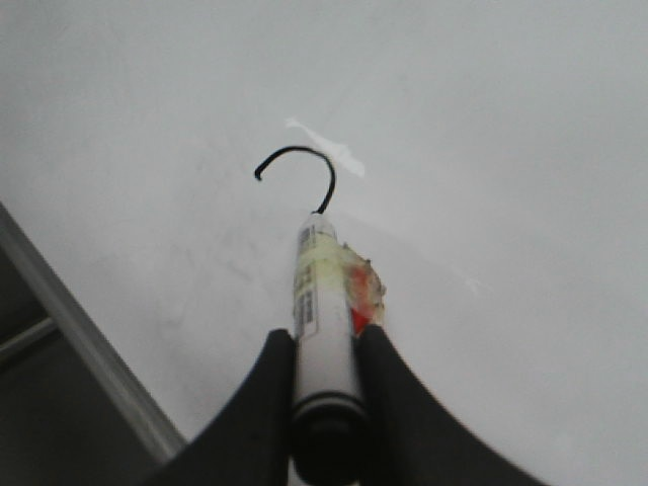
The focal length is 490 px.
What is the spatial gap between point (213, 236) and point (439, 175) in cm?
11.5

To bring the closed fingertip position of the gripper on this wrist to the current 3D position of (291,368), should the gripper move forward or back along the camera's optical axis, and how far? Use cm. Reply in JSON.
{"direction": "back", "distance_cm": 2.2}

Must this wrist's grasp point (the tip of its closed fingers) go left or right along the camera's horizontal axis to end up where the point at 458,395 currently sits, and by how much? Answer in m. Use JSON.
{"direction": "right", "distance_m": 0.046}

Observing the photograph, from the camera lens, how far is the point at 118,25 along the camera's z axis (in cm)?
28.4

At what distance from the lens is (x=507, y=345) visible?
6.78 inches

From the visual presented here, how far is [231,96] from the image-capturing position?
24.0 centimetres

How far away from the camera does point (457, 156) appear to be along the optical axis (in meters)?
0.184

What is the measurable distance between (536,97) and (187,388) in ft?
0.656

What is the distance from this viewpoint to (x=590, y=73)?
0.165 m

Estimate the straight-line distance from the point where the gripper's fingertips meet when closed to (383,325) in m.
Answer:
0.080

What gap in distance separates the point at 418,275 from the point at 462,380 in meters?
0.040

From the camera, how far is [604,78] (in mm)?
163

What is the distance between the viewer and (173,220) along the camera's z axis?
25.5 cm

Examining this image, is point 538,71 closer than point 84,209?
Yes

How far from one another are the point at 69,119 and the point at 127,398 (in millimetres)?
169

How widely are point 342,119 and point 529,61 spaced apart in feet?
0.242

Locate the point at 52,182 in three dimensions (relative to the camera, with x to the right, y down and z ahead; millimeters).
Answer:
(-170, -31, 308)

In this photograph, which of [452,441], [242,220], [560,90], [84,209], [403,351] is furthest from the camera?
[84,209]

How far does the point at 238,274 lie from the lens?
0.763 ft

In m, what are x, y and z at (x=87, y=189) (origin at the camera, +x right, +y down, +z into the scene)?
(-0.140, -0.025, 0.290)

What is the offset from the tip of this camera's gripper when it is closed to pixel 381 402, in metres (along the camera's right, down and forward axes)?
(0.008, -0.004, -0.035)

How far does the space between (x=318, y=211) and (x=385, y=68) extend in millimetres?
64

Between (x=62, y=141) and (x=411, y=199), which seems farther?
(x=62, y=141)

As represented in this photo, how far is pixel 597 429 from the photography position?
158 millimetres

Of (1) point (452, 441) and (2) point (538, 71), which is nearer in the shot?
(1) point (452, 441)

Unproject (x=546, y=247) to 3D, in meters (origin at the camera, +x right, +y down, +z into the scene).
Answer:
(0.074, 0.005, 0.168)

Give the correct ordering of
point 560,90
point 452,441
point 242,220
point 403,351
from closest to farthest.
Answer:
point 452,441, point 560,90, point 403,351, point 242,220
